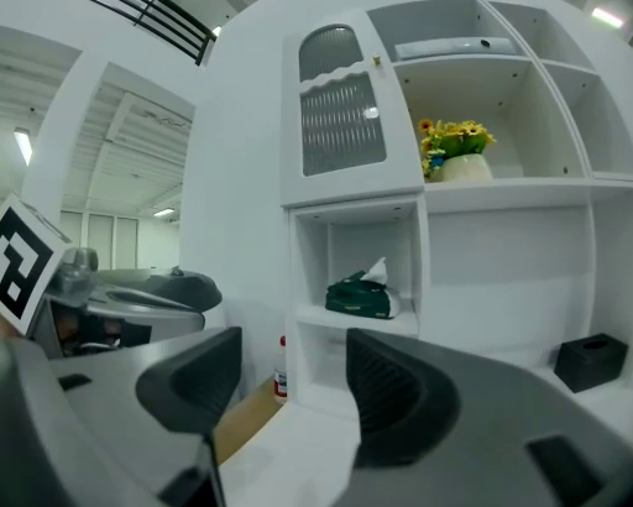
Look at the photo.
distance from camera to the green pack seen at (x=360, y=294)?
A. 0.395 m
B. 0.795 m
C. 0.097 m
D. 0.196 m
A
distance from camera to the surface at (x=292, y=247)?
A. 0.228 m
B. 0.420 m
B
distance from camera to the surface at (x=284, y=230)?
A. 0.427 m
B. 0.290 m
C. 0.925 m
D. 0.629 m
A
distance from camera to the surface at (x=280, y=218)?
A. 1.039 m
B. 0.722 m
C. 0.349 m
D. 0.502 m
B
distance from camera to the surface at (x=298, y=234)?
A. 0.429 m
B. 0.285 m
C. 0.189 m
A
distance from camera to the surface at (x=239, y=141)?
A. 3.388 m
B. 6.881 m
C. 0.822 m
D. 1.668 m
C
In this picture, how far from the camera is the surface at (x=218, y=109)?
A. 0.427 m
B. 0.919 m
B
